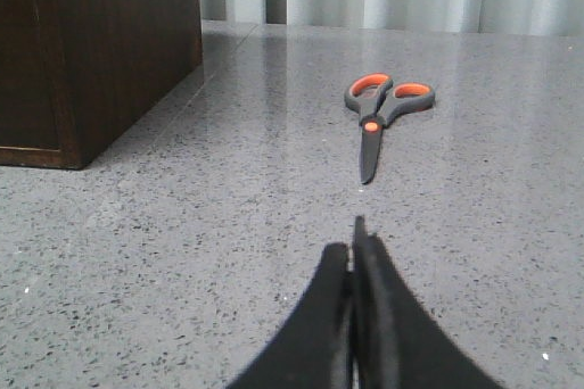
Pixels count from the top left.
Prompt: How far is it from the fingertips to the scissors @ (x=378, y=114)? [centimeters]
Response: My estimate: 34.1 centimeters.

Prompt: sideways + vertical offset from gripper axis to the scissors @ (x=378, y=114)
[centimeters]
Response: It's 2.1 centimeters right and 7.6 centimeters down.

